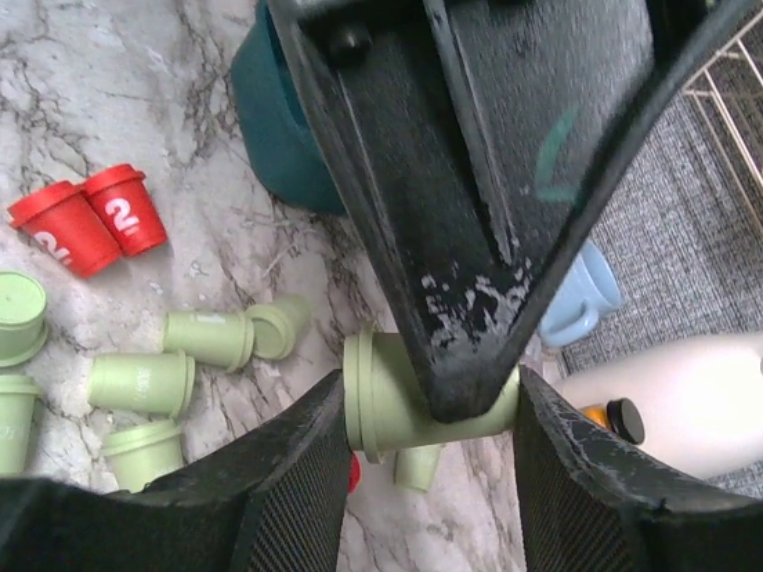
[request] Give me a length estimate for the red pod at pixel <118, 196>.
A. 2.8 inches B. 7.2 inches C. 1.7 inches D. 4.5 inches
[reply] C
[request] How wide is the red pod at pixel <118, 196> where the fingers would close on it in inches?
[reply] 1.0 inches
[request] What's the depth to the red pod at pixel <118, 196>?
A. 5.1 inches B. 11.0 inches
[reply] B
